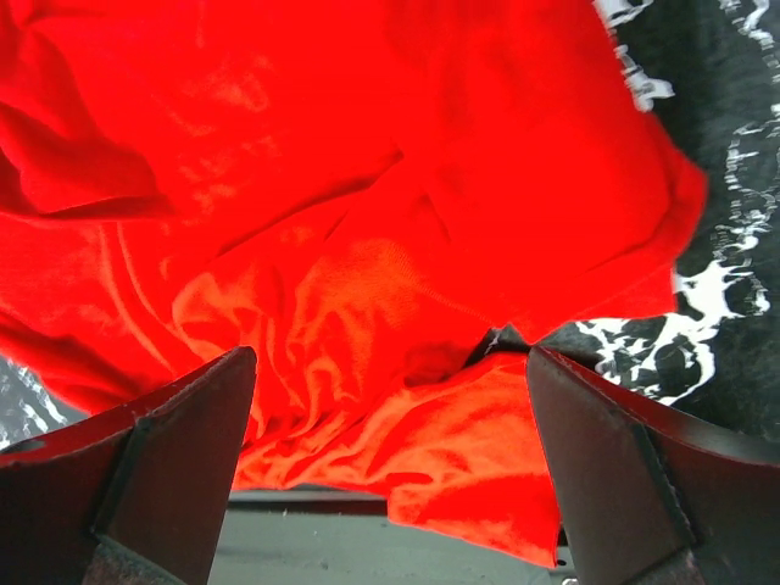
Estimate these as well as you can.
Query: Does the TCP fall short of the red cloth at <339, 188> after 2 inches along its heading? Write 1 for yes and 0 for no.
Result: 1
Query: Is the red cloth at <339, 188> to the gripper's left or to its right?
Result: Left, I think.
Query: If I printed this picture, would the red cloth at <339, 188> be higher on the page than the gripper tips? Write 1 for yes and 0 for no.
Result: 1.
